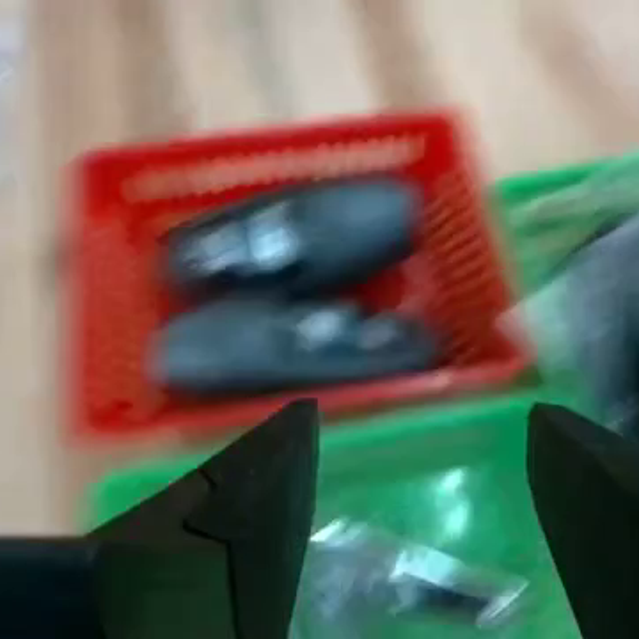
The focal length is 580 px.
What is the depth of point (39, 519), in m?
0.22
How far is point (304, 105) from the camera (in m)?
0.30
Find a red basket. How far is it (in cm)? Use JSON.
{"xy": [151, 185], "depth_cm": 23.3}
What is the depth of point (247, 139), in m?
0.22
